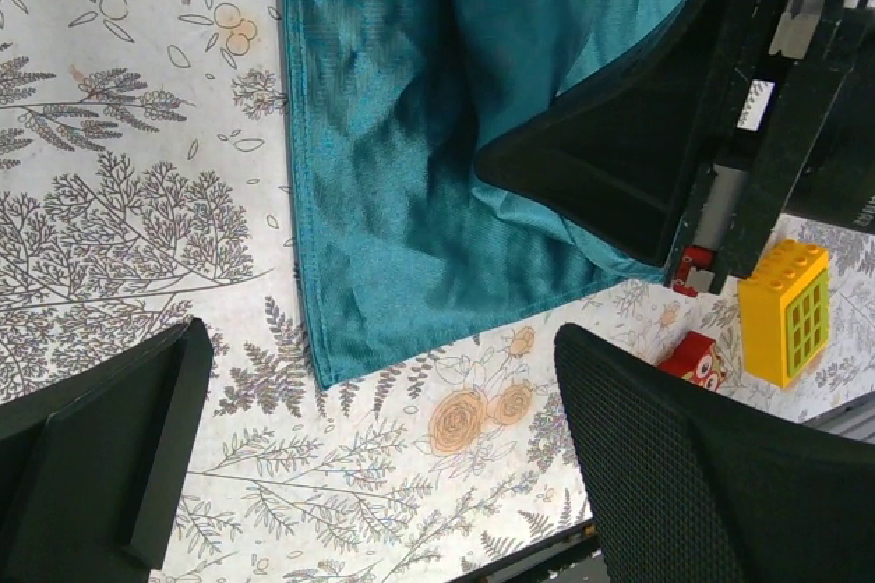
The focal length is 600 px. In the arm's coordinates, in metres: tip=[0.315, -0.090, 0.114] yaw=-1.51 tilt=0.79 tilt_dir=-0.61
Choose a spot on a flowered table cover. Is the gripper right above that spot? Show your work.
Flowered table cover: at (41, 179)
Spot straight below the gripper: (239, 238)
Offset right in the picture ~ -0.064 m
Offset up in the picture ~ 0.029 m
Picture right, in the arm's axes = (cos(yaw), sin(yaw)) = (cos(-1.51), sin(-1.51)) = (0.061, -0.998)
Picture up, in the arm's axes = (-sin(yaw), cos(yaw)) = (0.998, 0.061)
Move = offset right * picture right + offset up * picture up = -0.064 * (0.061, -0.998) + 0.029 * (0.998, 0.061) = (0.025, 0.066) m
Target = tip + move = (0.315, -0.090) + (0.025, 0.066) = (0.340, -0.024) m
Distance to move = sqrt(0.025**2 + 0.066**2) = 0.071 m
Lined up (within 0.02 m)? 0.071 >= 0.02, so no
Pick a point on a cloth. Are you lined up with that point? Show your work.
Cloth: at (459, 11)
Spot straight below the gripper: (239, 238)
Offset right in the picture ~ 0.089 m
Offset up in the picture ~ 0.087 m
Picture right, in the arm's axes = (cos(yaw), sin(yaw)) = (cos(-1.51), sin(-1.51)) = (0.061, -0.998)
Picture up, in the arm's axes = (-sin(yaw), cos(yaw)) = (0.998, 0.061)
Move = offset right * picture right + offset up * picture up = 0.089 * (0.061, -0.998) + 0.087 * (0.998, 0.061) = (0.092, -0.084) m
Target = tip + move = (0.315, -0.090) + (0.092, -0.084) = (0.407, -0.174) m
Distance to move = sqrt(0.092**2 + (-0.084)**2) = 0.125 m
Lined up (within 0.02 m)? 0.125 >= 0.02, so no
